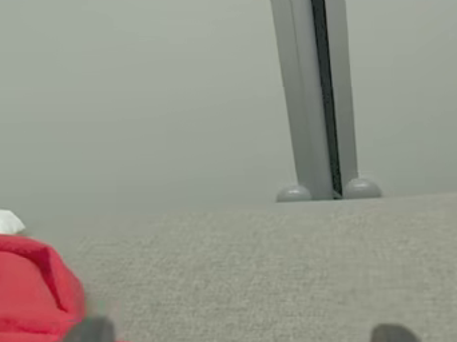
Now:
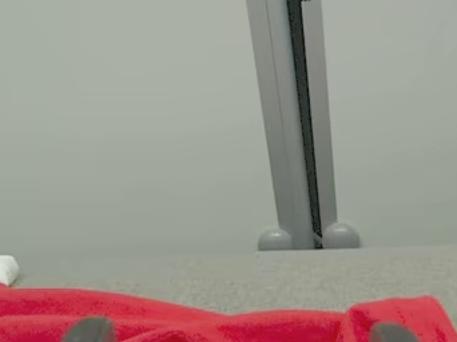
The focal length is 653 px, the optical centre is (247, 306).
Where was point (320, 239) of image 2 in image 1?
[340, 193]
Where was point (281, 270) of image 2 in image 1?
[305, 219]
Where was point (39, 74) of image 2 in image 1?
[48, 27]
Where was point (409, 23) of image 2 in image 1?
out of view
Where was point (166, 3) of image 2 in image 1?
out of view
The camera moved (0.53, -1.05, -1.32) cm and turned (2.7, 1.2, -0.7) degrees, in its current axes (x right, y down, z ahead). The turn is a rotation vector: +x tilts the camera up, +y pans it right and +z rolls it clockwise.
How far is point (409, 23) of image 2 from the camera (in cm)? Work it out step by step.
In image 1: out of view, so can't triangulate
Depth ~ 56.1 cm
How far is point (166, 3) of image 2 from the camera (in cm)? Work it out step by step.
In image 1: out of view, so can't triangulate
Depth ~ 59.1 cm
